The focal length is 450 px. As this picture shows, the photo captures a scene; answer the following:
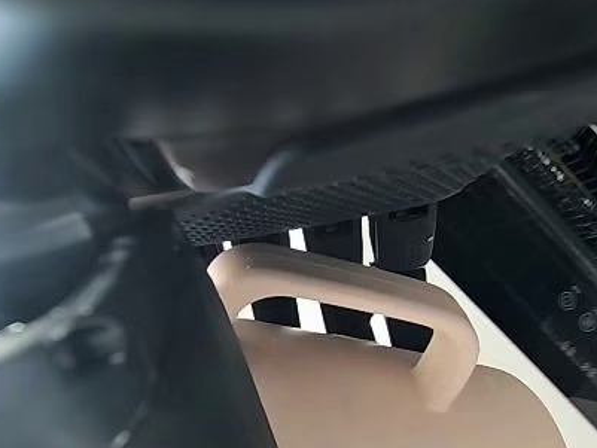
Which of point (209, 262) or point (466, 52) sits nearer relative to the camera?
point (466, 52)

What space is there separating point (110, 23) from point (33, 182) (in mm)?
21

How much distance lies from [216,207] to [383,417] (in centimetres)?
6.3

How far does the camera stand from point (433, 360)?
0.351 feet

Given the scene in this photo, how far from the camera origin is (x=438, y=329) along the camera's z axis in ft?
0.342

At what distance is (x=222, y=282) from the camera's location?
0.300 ft

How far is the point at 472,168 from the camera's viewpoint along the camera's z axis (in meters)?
0.070

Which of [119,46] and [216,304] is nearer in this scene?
[119,46]

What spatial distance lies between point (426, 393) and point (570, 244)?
1.034 feet

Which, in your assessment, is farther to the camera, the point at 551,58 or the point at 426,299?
the point at 426,299

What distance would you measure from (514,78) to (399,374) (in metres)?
0.075

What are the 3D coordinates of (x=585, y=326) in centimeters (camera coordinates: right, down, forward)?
(23.1, 8.3, 36.0)

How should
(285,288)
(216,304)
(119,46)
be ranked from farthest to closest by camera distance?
(285,288) > (216,304) > (119,46)

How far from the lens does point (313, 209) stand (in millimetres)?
82

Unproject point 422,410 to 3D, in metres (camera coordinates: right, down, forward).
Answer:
(0.030, 0.045, 0.106)

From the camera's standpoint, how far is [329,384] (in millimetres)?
101

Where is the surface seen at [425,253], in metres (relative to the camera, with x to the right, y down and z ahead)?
(0.035, 0.008, 0.123)

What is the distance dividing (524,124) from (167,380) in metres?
0.056

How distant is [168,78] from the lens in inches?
1.90

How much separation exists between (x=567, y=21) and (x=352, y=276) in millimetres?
62

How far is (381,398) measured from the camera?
10.3cm

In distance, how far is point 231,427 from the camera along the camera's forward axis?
62 millimetres

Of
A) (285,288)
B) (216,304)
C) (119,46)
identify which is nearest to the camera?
(119,46)
